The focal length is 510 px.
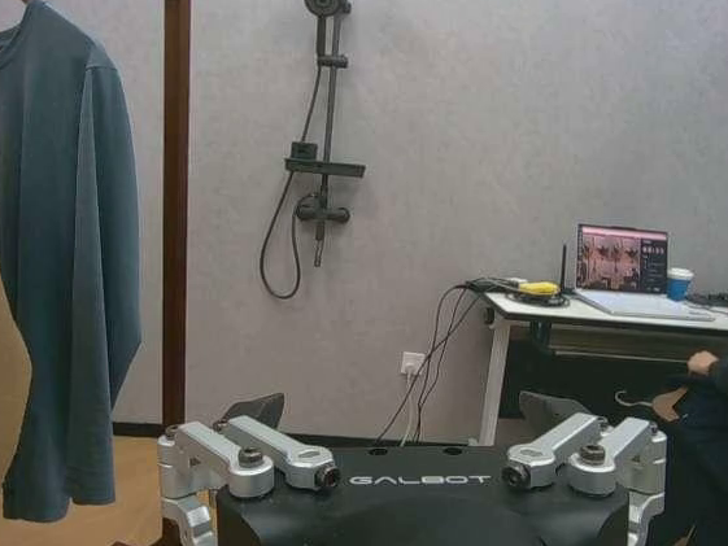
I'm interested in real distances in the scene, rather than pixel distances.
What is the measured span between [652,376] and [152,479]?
69.75 inches

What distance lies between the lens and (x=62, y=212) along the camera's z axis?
70.9 centimetres

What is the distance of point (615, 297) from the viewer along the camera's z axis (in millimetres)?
1678

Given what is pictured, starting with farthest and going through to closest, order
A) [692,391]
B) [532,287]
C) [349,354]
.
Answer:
[349,354]
[532,287]
[692,391]

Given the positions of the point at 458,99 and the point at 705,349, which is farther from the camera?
the point at 458,99

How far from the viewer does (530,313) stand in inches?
56.72

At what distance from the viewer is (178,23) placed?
1029 millimetres

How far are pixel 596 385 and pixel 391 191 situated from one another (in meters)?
1.023

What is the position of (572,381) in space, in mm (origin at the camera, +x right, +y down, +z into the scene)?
(750, 392, 1808)

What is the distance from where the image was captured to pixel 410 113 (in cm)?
184.7

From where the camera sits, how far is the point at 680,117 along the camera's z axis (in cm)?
186.3

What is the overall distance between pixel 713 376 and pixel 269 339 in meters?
1.426

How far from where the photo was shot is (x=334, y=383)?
1999 millimetres

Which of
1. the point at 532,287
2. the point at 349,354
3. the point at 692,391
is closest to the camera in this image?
the point at 692,391

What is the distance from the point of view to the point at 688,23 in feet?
5.948

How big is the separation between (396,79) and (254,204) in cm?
67.4

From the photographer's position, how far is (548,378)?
1805mm

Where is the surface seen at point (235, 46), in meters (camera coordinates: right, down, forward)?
(-0.445, -0.788, 1.804)

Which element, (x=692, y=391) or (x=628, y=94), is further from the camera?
(x=628, y=94)

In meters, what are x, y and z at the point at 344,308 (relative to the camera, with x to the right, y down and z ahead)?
(-0.073, 0.135, 1.953)

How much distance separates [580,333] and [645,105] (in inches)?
37.45

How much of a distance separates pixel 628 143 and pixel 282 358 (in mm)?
1531

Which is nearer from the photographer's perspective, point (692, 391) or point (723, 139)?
point (692, 391)
